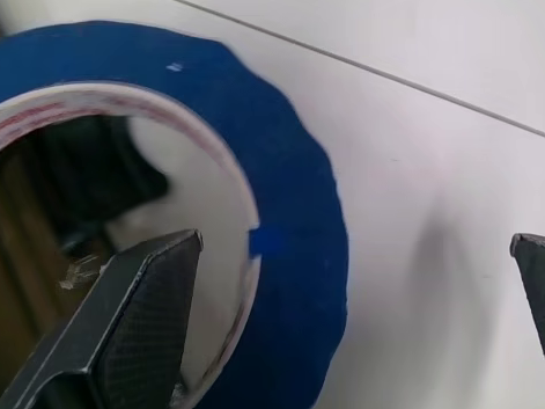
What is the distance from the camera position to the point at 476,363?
4.40 inches

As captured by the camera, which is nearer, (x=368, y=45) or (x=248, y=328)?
(x=248, y=328)

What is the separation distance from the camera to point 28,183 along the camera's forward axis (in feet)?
0.408

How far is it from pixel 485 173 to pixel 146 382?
11.3 cm

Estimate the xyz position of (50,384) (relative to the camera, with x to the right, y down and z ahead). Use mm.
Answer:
(-27, 21, 55)

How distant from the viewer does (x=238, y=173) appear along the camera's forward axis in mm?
105

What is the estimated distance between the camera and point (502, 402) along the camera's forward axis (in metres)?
0.108

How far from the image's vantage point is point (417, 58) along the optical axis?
0.506 feet

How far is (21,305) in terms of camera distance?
114mm

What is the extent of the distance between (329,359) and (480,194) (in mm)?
68

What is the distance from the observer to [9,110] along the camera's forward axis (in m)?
0.111

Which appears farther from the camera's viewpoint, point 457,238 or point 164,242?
point 457,238

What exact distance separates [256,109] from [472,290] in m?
0.074

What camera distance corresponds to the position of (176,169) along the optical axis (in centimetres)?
13.0

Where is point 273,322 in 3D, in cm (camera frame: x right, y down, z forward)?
(0.0, 2.5, 9.7)

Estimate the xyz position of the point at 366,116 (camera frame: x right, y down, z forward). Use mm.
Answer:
(29, -27, 142)

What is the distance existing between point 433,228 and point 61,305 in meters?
0.100

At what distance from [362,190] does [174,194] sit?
53mm

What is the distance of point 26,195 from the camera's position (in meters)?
0.124

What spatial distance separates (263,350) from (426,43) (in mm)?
119

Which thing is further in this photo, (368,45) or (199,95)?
(368,45)
